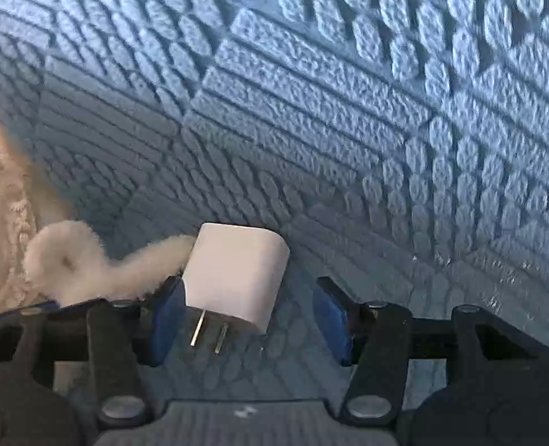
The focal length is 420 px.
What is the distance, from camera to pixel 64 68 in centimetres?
11.8

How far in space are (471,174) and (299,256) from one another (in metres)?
0.08

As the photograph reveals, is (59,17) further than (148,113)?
No

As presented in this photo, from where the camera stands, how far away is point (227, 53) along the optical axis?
0.10m

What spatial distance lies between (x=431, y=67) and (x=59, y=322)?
9.9 cm

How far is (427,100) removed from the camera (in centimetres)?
9.0

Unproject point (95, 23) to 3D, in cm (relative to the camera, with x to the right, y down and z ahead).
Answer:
(-4.9, -5.4, 9.6)

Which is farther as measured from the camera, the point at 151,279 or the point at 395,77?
the point at 151,279

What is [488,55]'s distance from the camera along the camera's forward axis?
0.07 metres

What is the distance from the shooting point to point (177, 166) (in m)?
0.14

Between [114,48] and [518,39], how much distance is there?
0.336 feet

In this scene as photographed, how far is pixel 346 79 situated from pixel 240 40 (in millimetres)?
27

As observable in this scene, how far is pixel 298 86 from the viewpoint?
0.10 meters

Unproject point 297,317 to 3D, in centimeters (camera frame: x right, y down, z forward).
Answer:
(1.0, 4.2, 18.1)

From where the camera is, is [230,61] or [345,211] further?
[345,211]

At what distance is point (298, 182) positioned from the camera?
131 mm

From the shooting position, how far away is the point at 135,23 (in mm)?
94

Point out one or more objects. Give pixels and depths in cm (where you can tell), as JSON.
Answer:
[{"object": "charger", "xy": [235, 274]}, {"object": "plush toy", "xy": [83, 262], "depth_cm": 19.8}, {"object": "sofa cover", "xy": [410, 62], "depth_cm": 8.2}]
